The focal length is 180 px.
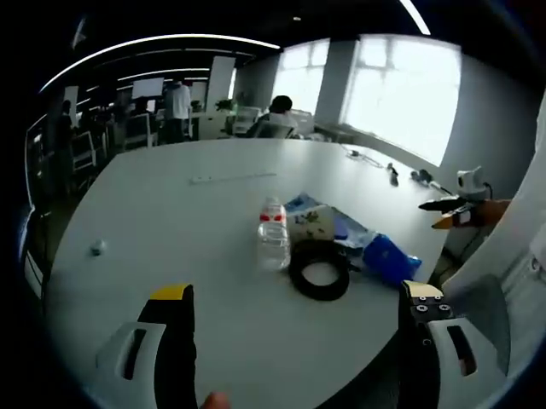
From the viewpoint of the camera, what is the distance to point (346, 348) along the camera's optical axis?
0.18 metres

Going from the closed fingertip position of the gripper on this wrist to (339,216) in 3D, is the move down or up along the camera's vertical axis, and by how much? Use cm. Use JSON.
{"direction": "up", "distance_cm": 3.3}

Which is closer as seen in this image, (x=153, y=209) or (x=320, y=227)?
(x=320, y=227)

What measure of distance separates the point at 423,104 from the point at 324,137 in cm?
151.2

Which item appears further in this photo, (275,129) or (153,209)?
(275,129)

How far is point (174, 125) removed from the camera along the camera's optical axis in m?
2.05

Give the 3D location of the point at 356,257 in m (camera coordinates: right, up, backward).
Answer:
(0.129, -0.094, -0.331)

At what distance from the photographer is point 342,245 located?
0.34 metres

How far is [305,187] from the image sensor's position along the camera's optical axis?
0.58 meters

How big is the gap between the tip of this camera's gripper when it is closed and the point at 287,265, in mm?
171

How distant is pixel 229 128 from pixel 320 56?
91.85 inches

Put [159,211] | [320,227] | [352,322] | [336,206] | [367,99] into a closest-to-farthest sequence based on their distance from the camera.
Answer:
[352,322]
[320,227]
[159,211]
[336,206]
[367,99]

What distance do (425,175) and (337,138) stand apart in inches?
57.18

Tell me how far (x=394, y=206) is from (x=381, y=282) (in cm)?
41.0

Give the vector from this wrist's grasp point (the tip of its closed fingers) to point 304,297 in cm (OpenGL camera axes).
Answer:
(2.3, -8.2, -12.6)

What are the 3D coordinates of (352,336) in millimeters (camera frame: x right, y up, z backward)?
(88, -179, -198)

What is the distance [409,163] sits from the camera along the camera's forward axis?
1937mm

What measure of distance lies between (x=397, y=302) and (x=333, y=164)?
755mm

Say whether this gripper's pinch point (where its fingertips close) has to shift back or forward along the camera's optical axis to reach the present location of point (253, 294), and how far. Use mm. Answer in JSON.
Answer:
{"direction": "forward", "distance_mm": 117}

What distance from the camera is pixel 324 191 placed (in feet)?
1.93

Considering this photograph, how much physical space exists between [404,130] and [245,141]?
210.3cm

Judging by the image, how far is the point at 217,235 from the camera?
1.080ft

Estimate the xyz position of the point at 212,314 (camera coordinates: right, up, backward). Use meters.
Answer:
(-0.105, -0.141, -0.198)

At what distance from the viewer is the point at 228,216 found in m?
0.39

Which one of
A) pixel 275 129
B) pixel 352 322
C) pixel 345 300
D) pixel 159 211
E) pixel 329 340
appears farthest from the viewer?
pixel 275 129

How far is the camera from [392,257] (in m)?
0.29
